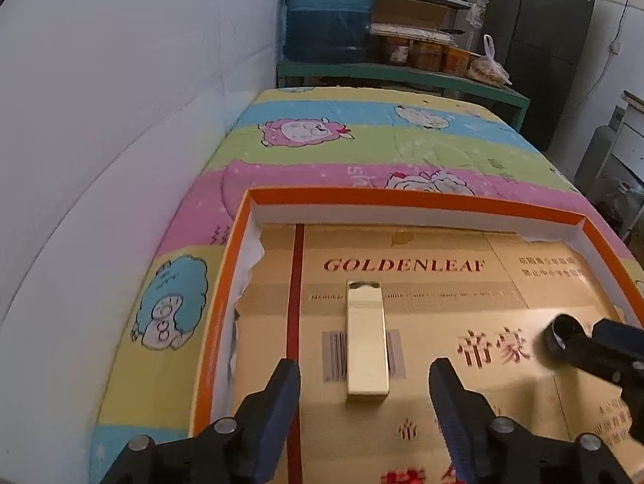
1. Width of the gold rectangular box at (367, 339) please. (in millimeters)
approx. 18 millimeters
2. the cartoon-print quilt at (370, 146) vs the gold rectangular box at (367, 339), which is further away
the cartoon-print quilt
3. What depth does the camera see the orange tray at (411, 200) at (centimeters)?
approx. 21.8 centimeters
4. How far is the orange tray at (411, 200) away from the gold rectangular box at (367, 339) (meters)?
approx. 0.121 meters
